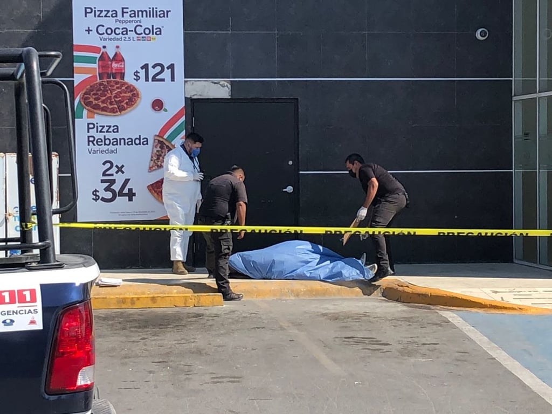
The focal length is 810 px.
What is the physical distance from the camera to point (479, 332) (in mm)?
8523

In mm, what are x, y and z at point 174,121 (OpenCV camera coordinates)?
(-1581, -1338, 12633)

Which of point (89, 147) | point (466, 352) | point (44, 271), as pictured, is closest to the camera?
point (44, 271)

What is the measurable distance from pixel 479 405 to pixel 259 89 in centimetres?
766

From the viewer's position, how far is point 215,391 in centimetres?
642

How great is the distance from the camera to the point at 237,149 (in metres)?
12.7

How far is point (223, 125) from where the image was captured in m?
12.7

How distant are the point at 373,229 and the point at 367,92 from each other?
3330 mm

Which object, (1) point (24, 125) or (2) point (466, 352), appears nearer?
(1) point (24, 125)

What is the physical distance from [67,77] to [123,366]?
6552mm

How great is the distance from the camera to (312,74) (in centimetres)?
1282

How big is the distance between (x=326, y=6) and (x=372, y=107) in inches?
68.6

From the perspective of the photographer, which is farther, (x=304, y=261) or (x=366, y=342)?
(x=304, y=261)

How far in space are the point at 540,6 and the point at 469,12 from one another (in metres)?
1.09

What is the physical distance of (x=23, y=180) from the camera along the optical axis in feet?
13.8

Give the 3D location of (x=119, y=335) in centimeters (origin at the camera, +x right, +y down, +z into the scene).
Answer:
(-165, 135, 855)

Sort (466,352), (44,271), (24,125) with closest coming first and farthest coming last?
(44,271)
(24,125)
(466,352)

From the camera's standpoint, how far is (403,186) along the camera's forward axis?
12.9 metres

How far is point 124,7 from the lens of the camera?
41.2ft

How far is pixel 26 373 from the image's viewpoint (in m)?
3.30

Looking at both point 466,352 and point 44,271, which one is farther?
point 466,352

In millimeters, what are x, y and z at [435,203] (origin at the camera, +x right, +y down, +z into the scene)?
(2572, -56, 13062)

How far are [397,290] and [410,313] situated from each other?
1015 millimetres
